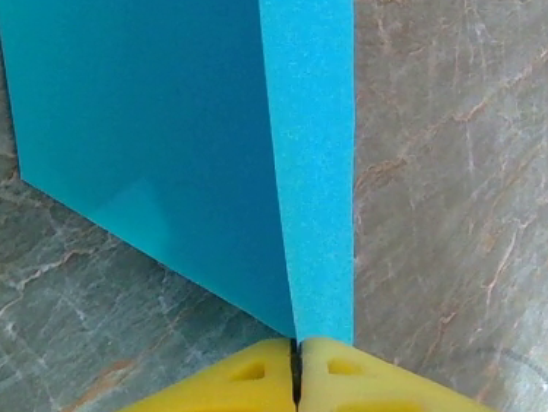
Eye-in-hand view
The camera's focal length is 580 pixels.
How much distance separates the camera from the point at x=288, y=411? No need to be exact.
The depth is 3 in.

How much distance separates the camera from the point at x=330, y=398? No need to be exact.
The depth is 3 in.

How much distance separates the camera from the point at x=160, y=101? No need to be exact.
The depth is 3 in.

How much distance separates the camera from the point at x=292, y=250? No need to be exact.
The depth is 3 in.

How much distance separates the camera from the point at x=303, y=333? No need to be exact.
The depth is 4 in.

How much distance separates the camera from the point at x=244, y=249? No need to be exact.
The depth is 3 in.

